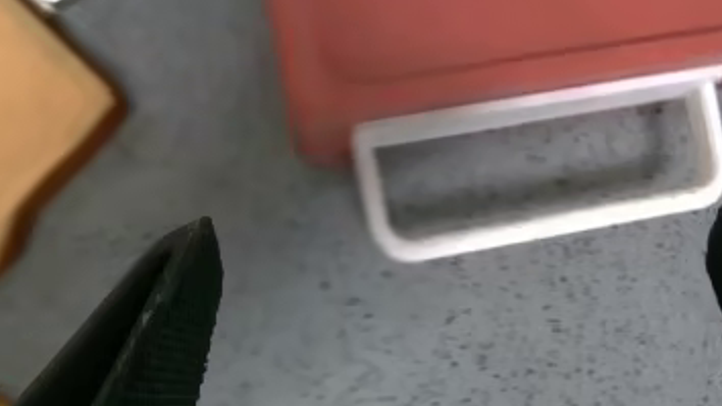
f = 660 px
From the lens, pixel (x=421, y=345) is about 11.4 inches away.
From the lens, pixel (x=659, y=343) is about 11.5 inches away.
From the lens, pixel (x=9, y=80) is about 10.8 inches away.
From the lens, pixel (x=614, y=272) is about 11.7 inches away.
From the lens, the handle seen at (x=547, y=164) is about 11.9 inches away.
From the lens, pixel (x=529, y=88) is about 9.3 inches away.
